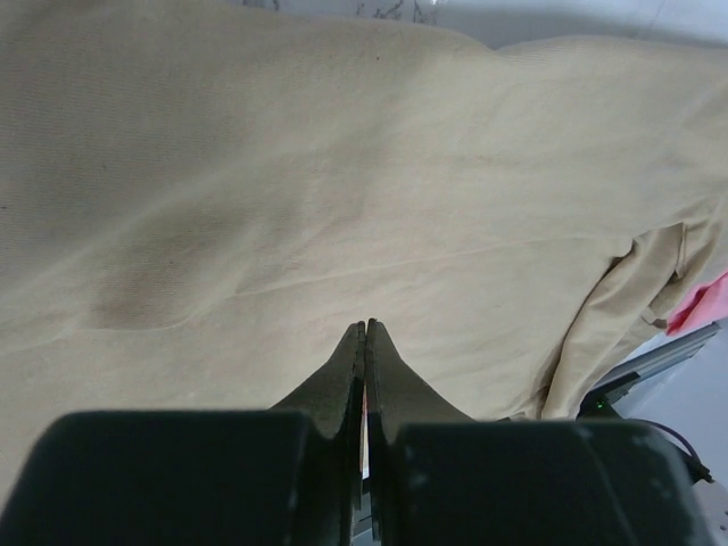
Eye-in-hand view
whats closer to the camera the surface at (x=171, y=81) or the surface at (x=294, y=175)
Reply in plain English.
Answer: The closer one is the surface at (x=171, y=81).
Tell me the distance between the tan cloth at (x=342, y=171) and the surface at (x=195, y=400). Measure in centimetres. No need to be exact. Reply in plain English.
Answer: Straight line: 13 cm.
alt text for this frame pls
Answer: Wrist camera view of black gripper fingers over a rumpled tan cloth.
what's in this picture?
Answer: A large beige piece of fabric lies wrinkled and partly folded on a pale surface, with a dark two-fingered gripper in the foreground and something pink and a dark cable off to the right.
